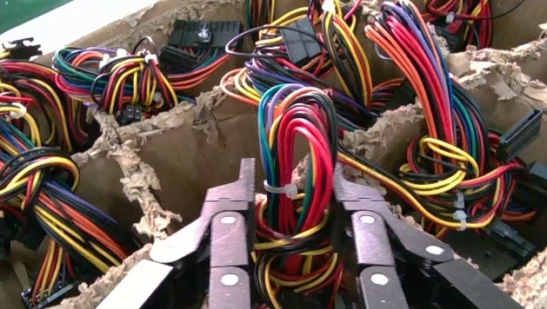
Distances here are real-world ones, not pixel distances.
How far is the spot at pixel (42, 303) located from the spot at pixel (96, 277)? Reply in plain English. Straight-line distance, the spot at pixel (42, 303) to the spot at pixel (96, 277): 3 cm.
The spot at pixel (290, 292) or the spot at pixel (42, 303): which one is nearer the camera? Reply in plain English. Checking the spot at pixel (290, 292) against the spot at pixel (42, 303), the one with less depth is the spot at pixel (290, 292).
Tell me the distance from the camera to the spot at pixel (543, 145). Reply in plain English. As far as I can tell, the spot at pixel (543, 145) is 19 cm from the camera.
